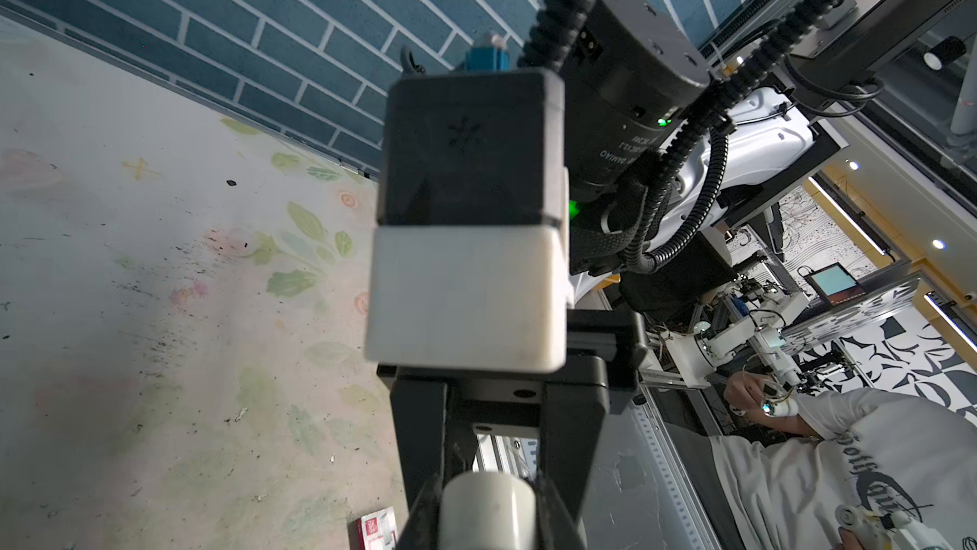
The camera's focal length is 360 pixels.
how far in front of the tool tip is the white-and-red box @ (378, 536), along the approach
0.114 m more.
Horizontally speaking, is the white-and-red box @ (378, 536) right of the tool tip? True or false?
false
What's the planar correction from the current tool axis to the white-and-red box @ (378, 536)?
Move 0.083 m left and 0.212 m down.
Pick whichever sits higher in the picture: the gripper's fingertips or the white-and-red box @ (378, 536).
In the picture, the gripper's fingertips appear higher than the white-and-red box @ (378, 536).
